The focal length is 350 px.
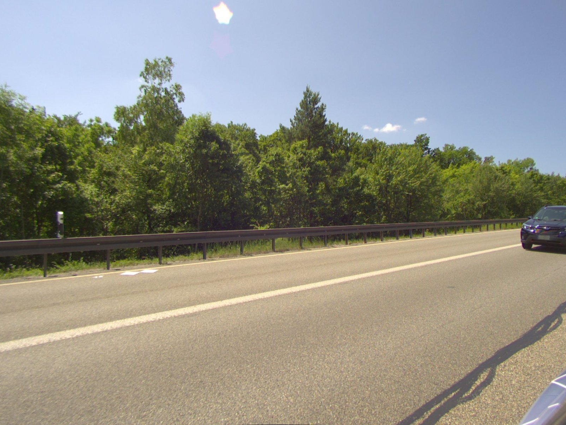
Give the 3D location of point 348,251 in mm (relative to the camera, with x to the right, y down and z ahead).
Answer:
(2207, 1262, 11905)

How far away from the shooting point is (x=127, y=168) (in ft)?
64.9

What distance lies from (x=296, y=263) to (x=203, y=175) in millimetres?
12180

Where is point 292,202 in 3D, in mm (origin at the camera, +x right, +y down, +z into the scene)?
(548, -578, 21585)

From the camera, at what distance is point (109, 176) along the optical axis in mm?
19320

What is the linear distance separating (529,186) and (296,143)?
43585 mm

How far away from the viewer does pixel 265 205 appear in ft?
67.4

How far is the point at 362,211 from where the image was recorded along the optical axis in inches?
1197

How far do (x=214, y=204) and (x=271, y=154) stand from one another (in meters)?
4.82

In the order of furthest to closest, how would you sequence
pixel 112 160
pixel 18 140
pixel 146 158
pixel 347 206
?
1. pixel 347 206
2. pixel 146 158
3. pixel 112 160
4. pixel 18 140

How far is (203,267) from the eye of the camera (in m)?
8.61

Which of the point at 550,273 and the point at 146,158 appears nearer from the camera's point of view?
the point at 550,273

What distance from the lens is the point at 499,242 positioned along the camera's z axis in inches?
613

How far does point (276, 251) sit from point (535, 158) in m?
66.3

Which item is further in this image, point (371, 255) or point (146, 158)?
point (146, 158)

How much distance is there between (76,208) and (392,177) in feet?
72.7

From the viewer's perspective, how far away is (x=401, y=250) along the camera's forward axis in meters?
12.2

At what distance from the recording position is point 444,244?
566 inches

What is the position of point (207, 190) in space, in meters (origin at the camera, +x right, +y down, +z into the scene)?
(-4.59, -1.29, 21.15)

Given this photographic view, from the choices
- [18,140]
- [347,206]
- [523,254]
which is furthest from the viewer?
[347,206]

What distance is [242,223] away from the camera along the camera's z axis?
22.8m

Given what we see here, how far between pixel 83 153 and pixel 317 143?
15.6m

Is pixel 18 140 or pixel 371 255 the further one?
pixel 18 140
